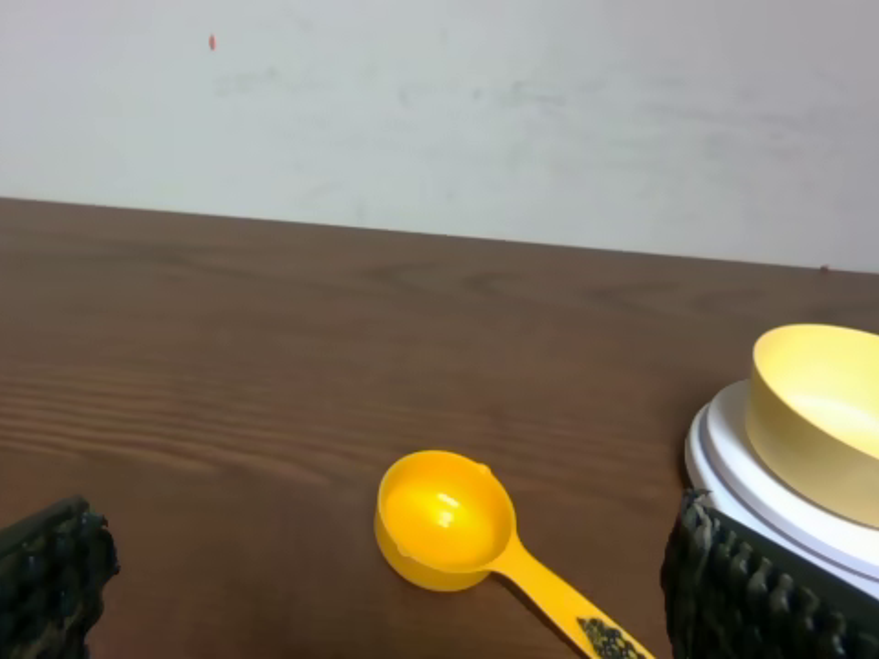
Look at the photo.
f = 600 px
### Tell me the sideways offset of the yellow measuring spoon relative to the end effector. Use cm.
2.7cm to the right

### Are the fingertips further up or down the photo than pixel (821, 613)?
Up

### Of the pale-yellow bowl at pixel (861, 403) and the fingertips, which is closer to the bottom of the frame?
The fingertips

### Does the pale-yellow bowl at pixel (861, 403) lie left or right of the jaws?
Right

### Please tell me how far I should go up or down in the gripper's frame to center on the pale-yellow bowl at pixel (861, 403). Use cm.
10.5cm down

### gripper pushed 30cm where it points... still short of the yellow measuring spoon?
No

